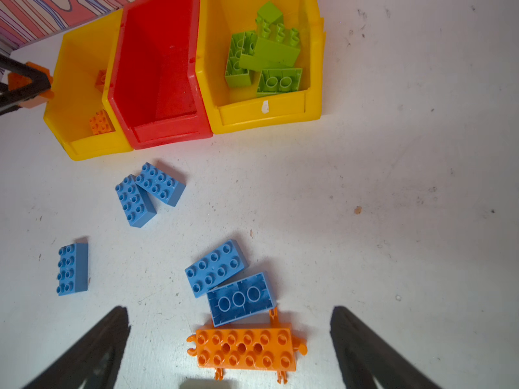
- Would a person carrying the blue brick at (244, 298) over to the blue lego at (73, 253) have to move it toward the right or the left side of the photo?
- left
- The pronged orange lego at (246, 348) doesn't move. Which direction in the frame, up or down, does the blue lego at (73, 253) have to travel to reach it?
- down
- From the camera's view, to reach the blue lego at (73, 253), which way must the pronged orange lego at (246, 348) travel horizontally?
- left
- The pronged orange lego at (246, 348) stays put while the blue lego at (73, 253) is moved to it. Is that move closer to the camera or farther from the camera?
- closer
